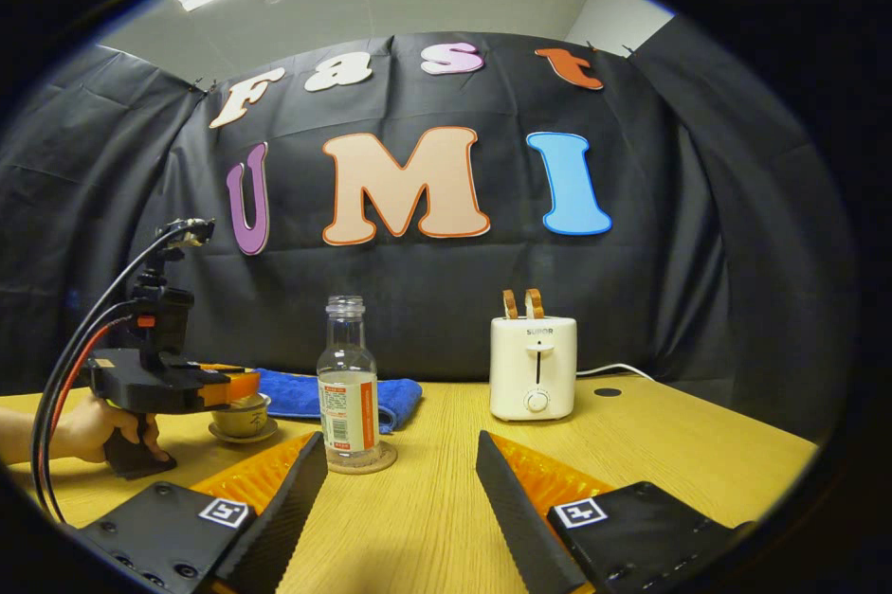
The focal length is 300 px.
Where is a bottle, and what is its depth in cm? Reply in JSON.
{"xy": [347, 394], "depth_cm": 28.3}
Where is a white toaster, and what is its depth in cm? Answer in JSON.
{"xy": [533, 368], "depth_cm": 38.8}
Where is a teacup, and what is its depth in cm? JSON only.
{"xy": [241, 420], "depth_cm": 30.1}
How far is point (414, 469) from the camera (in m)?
0.290
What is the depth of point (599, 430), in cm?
32.5
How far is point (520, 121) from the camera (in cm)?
58.4
